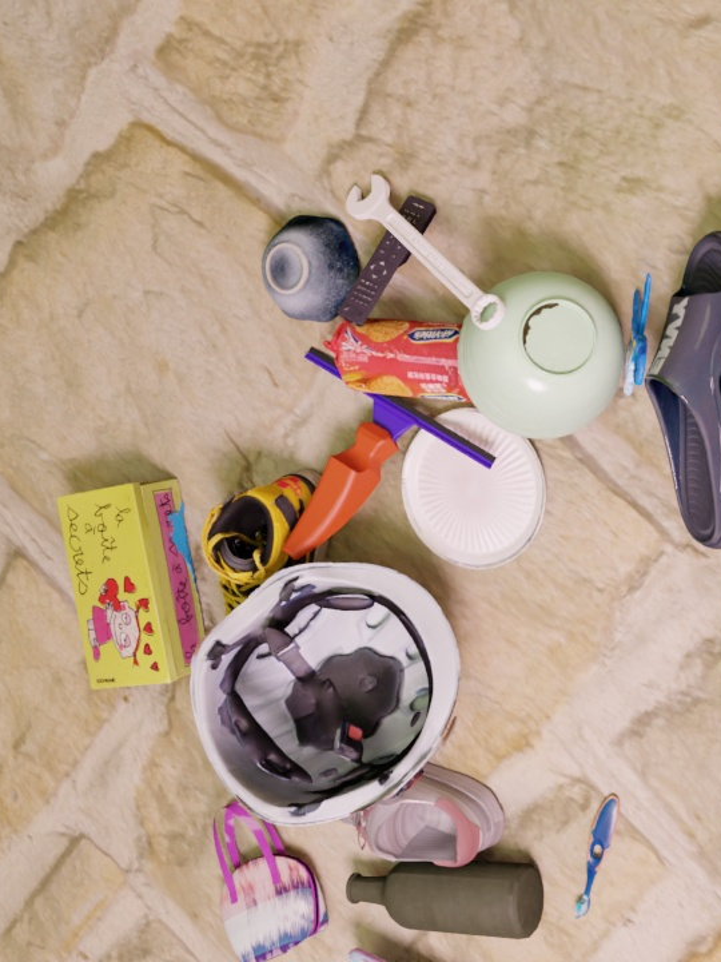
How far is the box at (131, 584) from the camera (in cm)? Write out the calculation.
Edges: (116, 485), (151, 685)
True span across the line of sight ≈ 22.4 cm
Span in pixels = sqrt((151 - 116)^2 + (685 - 485)^2) = 203 px
Focal length ≈ 1230 px
Depth = focal length * true span / span in pixels = 1230 * 22.4 / 203 = 135.7 cm
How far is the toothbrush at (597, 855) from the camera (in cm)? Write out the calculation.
Edges: (612, 794), (580, 918)
True span across the line of sight ≈ 12.4 cm
Span in pixels = sqrt((612 - 580)^2 + (918 - 794)^2) = 128 px
Depth = focal length * true span / span in pixels = 1230 * 12.4 / 128 = 119.2 cm
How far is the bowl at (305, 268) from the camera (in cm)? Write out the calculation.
Edges: (309, 214), (309, 321)
True span across the line of sight ≈ 10.5 cm
Span in pixels = 321 - 214 = 107 px
Depth = focal length * true span / span in pixels = 1230 * 10.5 / 107 = 120.7 cm
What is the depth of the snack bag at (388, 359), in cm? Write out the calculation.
Edges: (326, 347), (458, 355)
True span across the line of sight ≈ 12.5 cm
Span in pixels = sqrt((458 - 326)^2 + (355 - 347)^2) = 132 px
Depth = focal length * true span / span in pixels = 1230 * 12.5 / 132 = 116.5 cm
